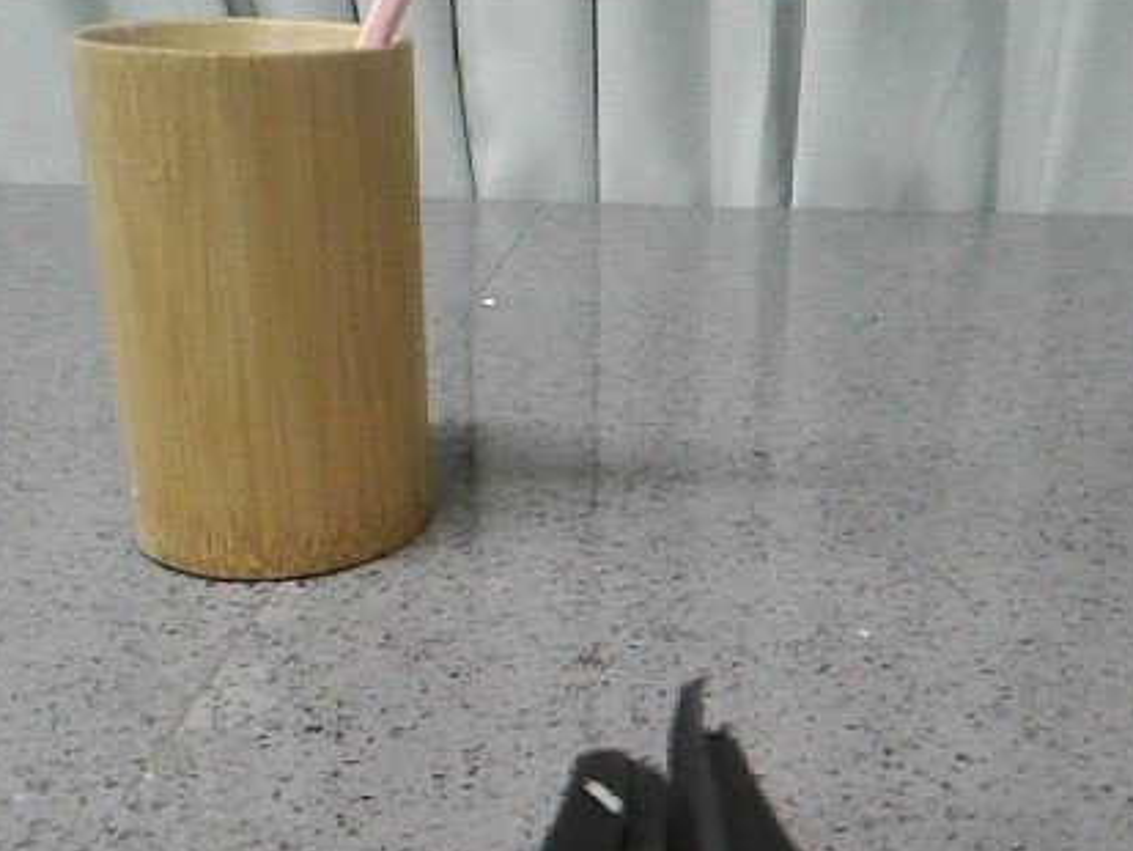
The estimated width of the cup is 7.6 cm.
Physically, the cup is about 14.9 cm in length.
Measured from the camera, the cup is 30.5 cm away.
